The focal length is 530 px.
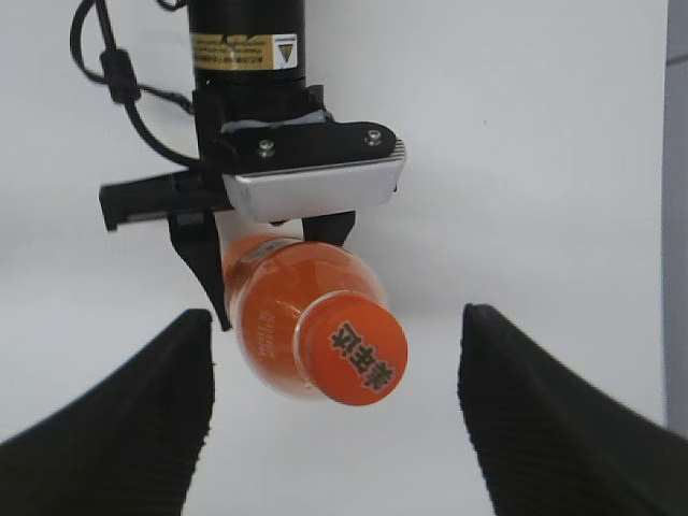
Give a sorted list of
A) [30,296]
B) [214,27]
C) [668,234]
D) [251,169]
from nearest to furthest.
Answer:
1. [251,169]
2. [214,27]
3. [30,296]
4. [668,234]

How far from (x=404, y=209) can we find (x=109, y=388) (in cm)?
33.4

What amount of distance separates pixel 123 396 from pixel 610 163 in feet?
1.509

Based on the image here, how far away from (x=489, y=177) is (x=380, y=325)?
0.304m

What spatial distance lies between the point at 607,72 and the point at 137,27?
37.5 cm

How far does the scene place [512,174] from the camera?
43.0 centimetres

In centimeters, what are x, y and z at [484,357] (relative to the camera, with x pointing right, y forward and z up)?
(2.7, 10.3, -2.3)

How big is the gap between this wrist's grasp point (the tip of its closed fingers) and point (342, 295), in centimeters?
3.5

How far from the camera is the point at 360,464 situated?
15.54 inches

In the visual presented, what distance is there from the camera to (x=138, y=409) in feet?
0.263

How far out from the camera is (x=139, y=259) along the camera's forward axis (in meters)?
0.359

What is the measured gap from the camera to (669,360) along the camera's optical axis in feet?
1.717

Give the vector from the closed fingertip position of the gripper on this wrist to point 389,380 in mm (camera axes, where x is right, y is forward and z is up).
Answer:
(13, 28, -15)

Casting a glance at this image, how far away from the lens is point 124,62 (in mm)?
277

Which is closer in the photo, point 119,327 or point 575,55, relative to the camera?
point 119,327

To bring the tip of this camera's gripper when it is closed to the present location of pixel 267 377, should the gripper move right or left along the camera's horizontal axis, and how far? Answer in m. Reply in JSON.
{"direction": "left", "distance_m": 0.027}

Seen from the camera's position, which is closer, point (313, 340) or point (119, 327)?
point (313, 340)

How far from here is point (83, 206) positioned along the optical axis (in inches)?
13.78

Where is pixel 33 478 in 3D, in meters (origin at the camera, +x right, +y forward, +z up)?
(-0.037, 0.063, -0.028)

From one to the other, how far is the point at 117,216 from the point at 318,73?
189mm

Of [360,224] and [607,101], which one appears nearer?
[360,224]

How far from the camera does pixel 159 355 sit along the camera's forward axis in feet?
0.312

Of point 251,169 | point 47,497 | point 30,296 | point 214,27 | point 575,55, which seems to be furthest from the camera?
point 575,55

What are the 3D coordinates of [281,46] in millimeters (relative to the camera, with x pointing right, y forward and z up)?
(-31, 249, 90)

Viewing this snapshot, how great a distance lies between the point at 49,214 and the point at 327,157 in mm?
229

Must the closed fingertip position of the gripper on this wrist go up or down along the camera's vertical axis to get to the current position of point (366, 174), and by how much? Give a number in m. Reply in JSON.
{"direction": "up", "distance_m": 0.051}

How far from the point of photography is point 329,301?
152 mm
